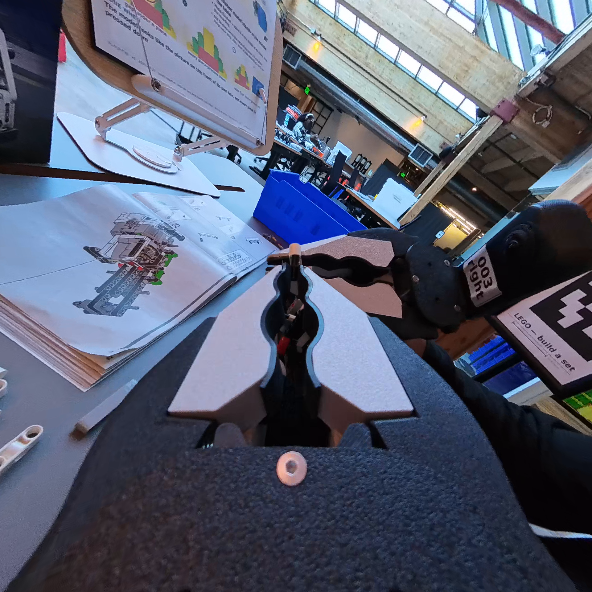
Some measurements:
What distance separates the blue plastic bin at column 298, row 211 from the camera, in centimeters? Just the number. 50.7
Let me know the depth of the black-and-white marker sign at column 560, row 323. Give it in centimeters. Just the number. 57.9
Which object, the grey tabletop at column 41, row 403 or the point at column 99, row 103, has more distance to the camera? point at column 99, row 103
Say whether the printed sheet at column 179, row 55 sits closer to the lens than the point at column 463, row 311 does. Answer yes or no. No.
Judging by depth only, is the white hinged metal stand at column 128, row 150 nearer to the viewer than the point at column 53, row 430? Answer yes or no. No.
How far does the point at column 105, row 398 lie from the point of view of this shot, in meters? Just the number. 0.162
